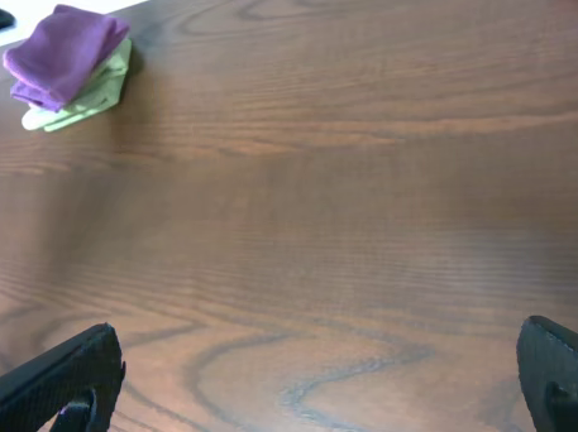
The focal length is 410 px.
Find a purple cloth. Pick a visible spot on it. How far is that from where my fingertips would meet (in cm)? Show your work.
Where the fingertips would meet: pixel (309, 353), depth ≈ 9.5 cm
Purple cloth: pixel (76, 38), depth ≈ 55.1 cm
Forward = object depth - fingertip depth = 55.1 - 9.5 = 45.6 cm
Right of the fingertips ≈ -31.6 cm
Down from the fingertips ≈ -25.8 cm
Total distance = sqrt(forward^2 + right^2 + down^2) = sqrt(45.6^2 + (-31.6)^2 + (-25.8)^2) = 61.2 cm
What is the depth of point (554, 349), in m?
0.078
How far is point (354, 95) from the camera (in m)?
0.421
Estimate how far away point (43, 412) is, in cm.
7.3
